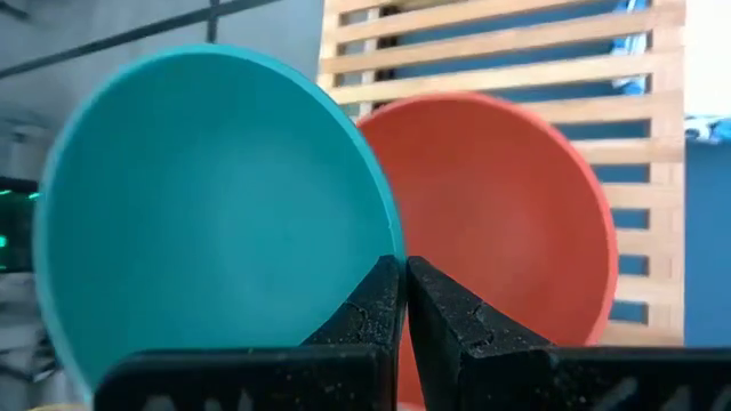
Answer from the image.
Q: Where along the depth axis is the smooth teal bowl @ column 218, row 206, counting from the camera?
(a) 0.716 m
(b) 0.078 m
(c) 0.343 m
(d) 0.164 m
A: d
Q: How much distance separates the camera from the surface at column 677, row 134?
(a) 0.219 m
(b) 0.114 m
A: a
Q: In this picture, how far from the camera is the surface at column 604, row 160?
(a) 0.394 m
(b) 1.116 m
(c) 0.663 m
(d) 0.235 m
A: d
